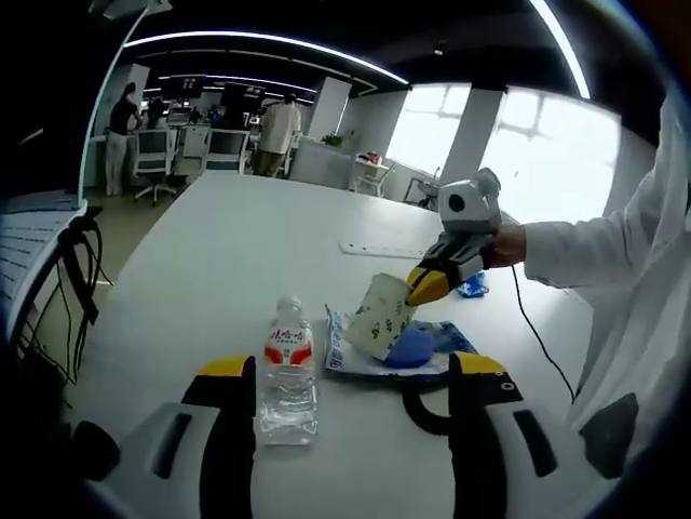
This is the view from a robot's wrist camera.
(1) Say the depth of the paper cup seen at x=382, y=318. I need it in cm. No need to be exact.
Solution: Around 23 centimeters
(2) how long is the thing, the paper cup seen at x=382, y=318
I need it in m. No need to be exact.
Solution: Around 0.08 meters
